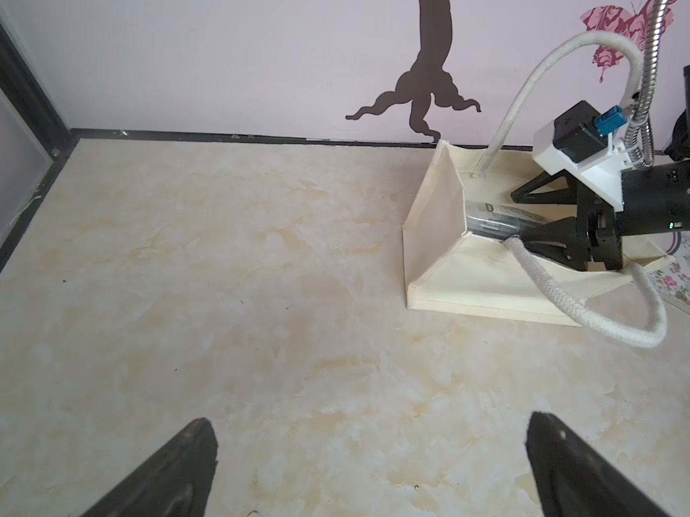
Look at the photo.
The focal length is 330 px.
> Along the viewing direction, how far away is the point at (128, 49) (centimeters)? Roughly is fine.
47 centimeters
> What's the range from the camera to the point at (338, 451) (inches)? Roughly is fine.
12 inches
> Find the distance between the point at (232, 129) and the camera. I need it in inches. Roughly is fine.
22 inches
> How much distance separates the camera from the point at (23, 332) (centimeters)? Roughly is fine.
36 centimeters
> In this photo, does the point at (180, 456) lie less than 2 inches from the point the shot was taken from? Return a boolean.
false
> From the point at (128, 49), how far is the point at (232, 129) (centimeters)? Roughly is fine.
16 centimeters
